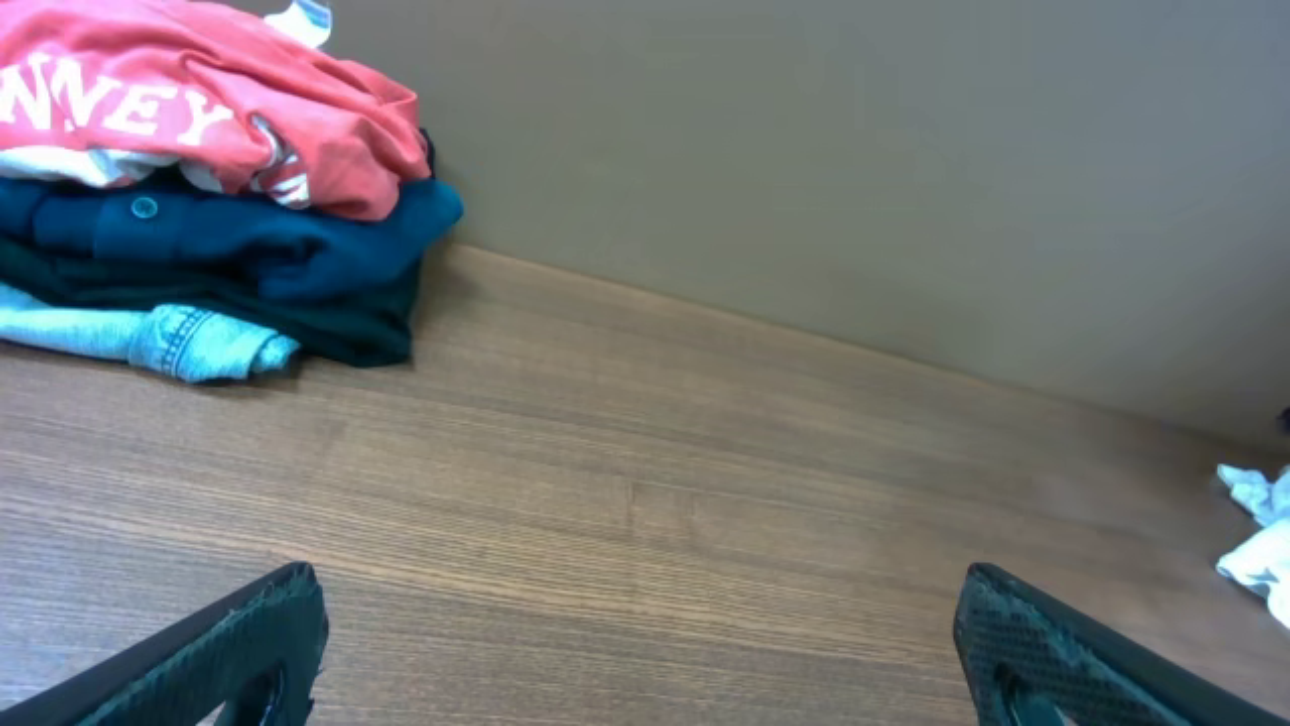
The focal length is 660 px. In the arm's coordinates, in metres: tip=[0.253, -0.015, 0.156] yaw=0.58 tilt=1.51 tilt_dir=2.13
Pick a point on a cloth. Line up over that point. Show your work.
Cloth: at (150, 83)
Where the gripper would land: below the picture
Gap right in the picture ≈ -0.265 m
Gap up in the picture ≈ 0.306 m
Picture right, in the arm's axes = (cos(yaw), sin(yaw)) = (cos(0.58), sin(0.58)) = (0.836, 0.548)
Picture up, in the arm's axes = (-sin(yaw), cos(yaw)) = (-0.548, 0.836)
Move = gap right × picture right + gap up × picture up = -0.265 × (0.836, 0.548) + 0.306 × (-0.548, 0.836) = (-0.389, 0.111) m
Target = tip + move = (0.253, -0.015) + (-0.389, 0.111) = (-0.136, 0.096) m
Length of the move = √((-0.389)² + 0.111²) = 0.405 m
Lined up to begin with (within 0.02 m)? 0.405 ≥ 0.02, so no
